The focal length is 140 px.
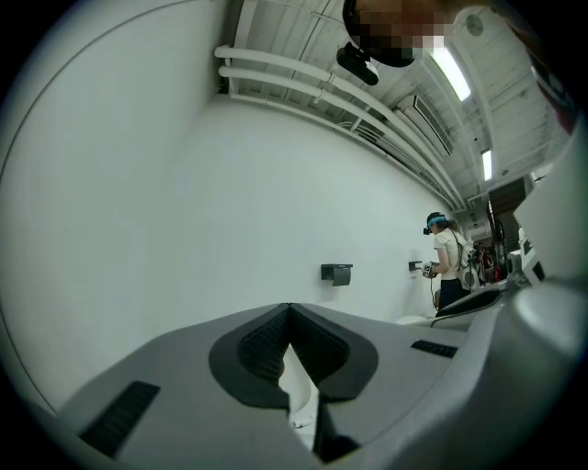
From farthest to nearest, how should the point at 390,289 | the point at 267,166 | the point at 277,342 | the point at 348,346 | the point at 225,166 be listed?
the point at 390,289
the point at 267,166
the point at 225,166
the point at 277,342
the point at 348,346

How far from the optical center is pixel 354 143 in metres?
1.417

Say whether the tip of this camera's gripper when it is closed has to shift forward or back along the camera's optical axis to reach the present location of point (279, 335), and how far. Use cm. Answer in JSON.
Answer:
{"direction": "back", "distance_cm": 2.0}

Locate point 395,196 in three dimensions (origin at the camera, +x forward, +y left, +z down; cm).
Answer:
(143.5, -124.5, -46.5)

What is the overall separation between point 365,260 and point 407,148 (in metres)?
1.741

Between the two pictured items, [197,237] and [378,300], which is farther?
[378,300]

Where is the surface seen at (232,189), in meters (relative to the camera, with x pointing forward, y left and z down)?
(0.780, 0.365, -0.276)

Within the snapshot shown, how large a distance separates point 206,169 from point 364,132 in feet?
5.815

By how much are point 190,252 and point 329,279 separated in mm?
786

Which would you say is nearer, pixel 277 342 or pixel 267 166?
pixel 277 342

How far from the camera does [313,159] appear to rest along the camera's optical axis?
3.533ft

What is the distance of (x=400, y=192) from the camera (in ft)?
5.007

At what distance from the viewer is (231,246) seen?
703 mm

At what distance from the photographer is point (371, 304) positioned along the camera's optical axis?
0.923m

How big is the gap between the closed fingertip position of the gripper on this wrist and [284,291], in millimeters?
685

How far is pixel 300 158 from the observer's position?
1.030 meters

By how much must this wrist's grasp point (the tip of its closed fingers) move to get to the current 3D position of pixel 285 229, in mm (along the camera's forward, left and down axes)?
(725, 56, -90)

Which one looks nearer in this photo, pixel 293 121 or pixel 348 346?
pixel 348 346

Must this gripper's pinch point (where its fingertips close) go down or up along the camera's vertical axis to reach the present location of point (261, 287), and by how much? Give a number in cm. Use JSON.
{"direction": "down", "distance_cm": 22.9}

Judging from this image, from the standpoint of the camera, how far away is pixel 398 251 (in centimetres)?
119.2

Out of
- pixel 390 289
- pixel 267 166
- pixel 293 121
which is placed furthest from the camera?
pixel 293 121

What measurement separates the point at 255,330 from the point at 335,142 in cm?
165.8

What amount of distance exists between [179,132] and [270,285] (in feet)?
3.821

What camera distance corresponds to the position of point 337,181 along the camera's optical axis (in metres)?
1.107

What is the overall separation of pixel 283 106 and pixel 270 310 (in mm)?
1622

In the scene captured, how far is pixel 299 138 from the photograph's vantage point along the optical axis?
109.8cm

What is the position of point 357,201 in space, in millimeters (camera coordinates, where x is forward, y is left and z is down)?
(1134, -567, -295)
